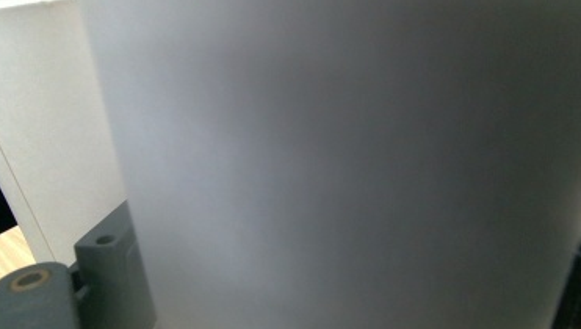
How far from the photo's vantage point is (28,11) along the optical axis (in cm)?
9.0

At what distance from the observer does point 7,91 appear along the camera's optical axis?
3.74 inches

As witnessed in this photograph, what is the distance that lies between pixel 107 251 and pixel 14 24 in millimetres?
69

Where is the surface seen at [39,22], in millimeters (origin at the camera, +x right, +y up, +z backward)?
(-66, 37, -91)

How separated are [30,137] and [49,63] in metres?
0.023

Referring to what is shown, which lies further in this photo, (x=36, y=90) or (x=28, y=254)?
(x=28, y=254)

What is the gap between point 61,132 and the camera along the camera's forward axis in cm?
10.4

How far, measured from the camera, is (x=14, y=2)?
88mm

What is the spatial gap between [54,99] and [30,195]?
1.32 inches

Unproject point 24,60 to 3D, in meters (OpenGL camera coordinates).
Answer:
(-0.072, 0.028, -0.093)

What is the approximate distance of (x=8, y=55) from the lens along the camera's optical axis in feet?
0.301

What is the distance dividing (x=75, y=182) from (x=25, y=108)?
26mm

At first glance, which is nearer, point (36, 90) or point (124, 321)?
point (124, 321)

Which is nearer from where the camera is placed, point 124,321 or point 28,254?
point 124,321

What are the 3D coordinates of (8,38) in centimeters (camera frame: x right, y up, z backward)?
(-7.3, 3.3, -9.0)

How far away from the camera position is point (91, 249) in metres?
0.066

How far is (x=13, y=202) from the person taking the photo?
0.111 meters

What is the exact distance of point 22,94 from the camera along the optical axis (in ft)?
0.316

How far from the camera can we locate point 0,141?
10.1 cm

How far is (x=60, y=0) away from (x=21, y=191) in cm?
6.0

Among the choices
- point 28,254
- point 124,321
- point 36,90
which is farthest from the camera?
point 28,254

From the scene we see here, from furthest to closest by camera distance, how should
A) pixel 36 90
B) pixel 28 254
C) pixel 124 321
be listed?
pixel 28 254 → pixel 36 90 → pixel 124 321
